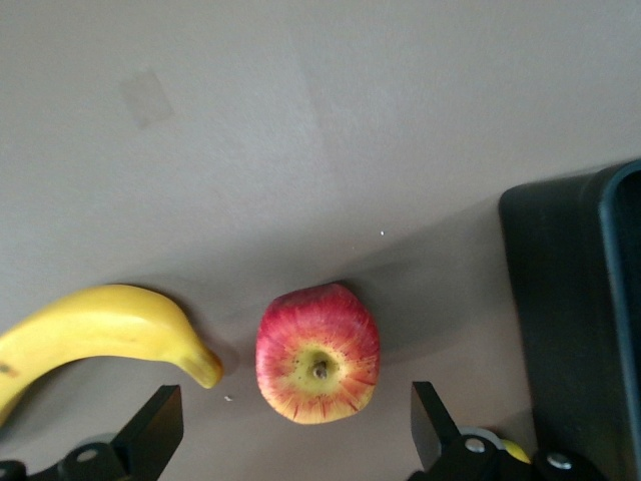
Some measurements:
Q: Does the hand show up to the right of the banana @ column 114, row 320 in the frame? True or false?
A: true
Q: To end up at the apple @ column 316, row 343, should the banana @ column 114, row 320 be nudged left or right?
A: right
